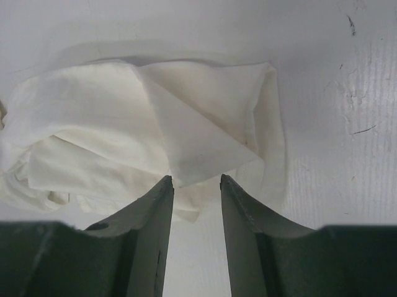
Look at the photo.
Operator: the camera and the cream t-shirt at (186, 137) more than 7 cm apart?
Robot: Yes.
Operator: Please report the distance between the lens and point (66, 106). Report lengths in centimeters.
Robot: 19.7 cm.
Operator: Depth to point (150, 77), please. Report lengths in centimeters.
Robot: 19.2 cm.
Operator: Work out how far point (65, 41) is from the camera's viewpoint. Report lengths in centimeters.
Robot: 26.2 cm.
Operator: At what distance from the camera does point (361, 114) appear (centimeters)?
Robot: 16.1 cm.
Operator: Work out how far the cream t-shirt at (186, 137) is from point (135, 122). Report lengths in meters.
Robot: 0.046 m.
